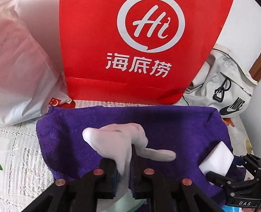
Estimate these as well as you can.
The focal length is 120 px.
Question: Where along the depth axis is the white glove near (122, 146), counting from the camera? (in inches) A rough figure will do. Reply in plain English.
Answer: The camera sees the white glove near (122, 146) at a depth of 4 in.

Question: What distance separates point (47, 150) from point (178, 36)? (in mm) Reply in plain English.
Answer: The 3D distance between point (47, 150) and point (178, 36) comes to 214 mm.

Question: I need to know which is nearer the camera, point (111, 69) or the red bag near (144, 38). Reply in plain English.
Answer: The nearer to the camera, of point (111, 69) and the red bag near (144, 38), is the red bag near (144, 38).

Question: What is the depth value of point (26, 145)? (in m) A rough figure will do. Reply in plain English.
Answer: Point (26, 145) appears at a camera distance of 0.13 m.

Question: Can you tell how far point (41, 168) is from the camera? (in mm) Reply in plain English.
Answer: The camera sees point (41, 168) at a depth of 123 mm.

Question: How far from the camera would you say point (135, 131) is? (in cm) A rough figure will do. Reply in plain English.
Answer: Point (135, 131) has a depth from the camera of 12 cm.

